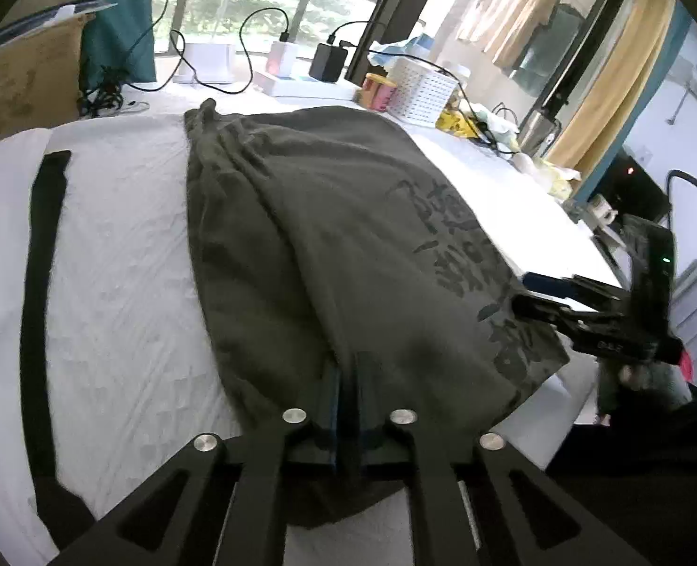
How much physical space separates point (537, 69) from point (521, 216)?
1.74 metres

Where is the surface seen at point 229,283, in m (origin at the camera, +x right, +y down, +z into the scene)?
(-0.060, 0.000, 0.138)

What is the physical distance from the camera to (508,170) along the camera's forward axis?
51.3 centimetres

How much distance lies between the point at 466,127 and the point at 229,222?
1.780 feet

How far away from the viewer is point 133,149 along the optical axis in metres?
0.18

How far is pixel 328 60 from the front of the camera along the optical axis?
35.9 cm

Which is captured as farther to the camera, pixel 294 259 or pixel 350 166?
pixel 350 166

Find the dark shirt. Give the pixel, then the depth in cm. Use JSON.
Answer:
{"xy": [333, 240], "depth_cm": 17.1}

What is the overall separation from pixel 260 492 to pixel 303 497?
6.1 cm

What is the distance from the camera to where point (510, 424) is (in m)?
0.15

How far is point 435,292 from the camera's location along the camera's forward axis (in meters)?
0.18

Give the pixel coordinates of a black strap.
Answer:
[41,277]

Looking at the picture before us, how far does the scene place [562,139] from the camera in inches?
26.30

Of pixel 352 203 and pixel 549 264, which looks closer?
pixel 352 203

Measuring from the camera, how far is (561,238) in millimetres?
402

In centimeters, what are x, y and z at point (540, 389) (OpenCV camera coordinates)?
(14.9, 8.3, 17.9)

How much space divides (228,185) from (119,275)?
88 millimetres

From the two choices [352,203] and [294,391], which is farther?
[352,203]

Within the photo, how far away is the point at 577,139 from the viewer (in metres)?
0.62
